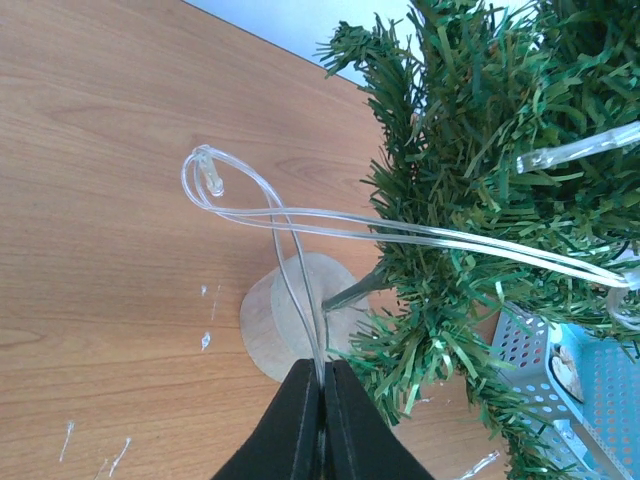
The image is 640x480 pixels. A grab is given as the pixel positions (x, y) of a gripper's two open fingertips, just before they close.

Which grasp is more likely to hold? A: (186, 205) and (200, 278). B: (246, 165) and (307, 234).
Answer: B

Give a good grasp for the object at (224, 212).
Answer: [[155, 161], [237, 182]]

